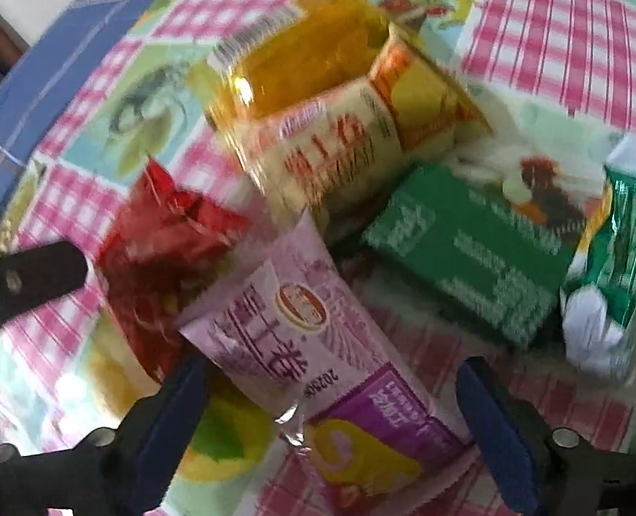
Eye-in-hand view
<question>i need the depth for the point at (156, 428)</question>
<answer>Roughly 0.076 m.</answer>
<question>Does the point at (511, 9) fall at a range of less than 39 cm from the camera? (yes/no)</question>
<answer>Yes.</answer>
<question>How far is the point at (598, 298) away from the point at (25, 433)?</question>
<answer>0.276 m or so.</answer>
